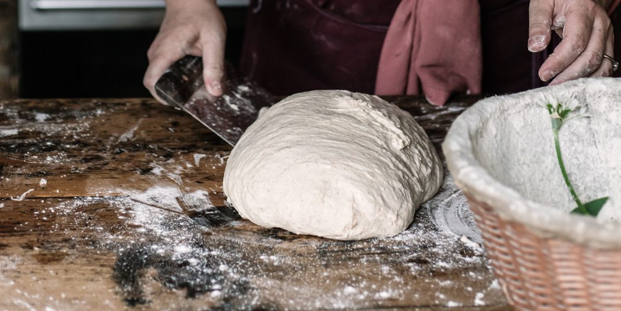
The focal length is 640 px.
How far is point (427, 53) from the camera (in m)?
0.874
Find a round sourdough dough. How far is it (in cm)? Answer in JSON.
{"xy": [333, 167], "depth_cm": 63.1}
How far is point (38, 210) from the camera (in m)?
0.688
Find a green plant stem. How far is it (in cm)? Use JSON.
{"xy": [565, 175], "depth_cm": 59.2}
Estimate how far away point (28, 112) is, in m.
0.906
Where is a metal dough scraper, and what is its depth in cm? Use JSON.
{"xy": [209, 105], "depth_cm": 81.7}
